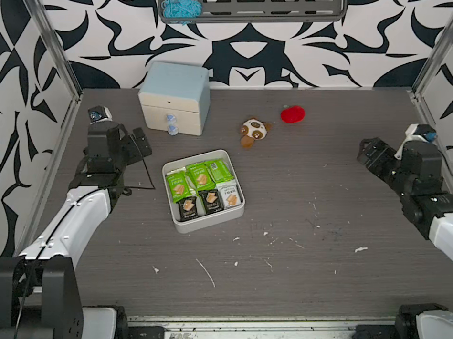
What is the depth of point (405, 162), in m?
0.661
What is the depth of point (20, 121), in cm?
96.2
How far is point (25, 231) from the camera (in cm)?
96.8
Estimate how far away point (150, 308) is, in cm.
81.1
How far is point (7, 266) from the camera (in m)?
0.432
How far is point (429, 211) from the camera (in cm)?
58.5
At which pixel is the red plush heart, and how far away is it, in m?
(291, 115), 1.141 m
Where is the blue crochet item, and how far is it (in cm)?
(185, 9), 92.0 cm
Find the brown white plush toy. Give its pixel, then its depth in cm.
(253, 128), 108.0 cm
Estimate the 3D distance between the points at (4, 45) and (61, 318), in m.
0.746
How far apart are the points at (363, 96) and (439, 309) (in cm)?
73.7
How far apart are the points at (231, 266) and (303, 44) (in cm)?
68.9
